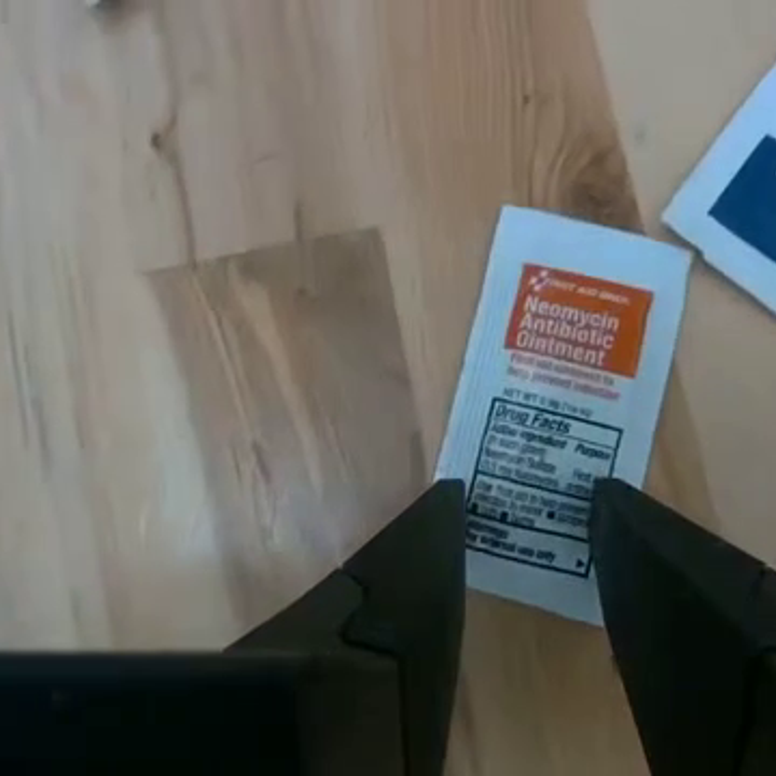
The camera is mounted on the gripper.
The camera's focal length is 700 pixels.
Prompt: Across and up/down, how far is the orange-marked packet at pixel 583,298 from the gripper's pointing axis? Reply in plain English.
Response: The sideways and vertical offset from the gripper's axis to the orange-marked packet at pixel 583,298 is 0.7 centimeters to the right and 3.2 centimeters up.

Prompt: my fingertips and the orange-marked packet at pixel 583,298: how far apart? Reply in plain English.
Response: Right now, the orange-marked packet at pixel 583,298 is 3.5 centimeters from the gripper tips.

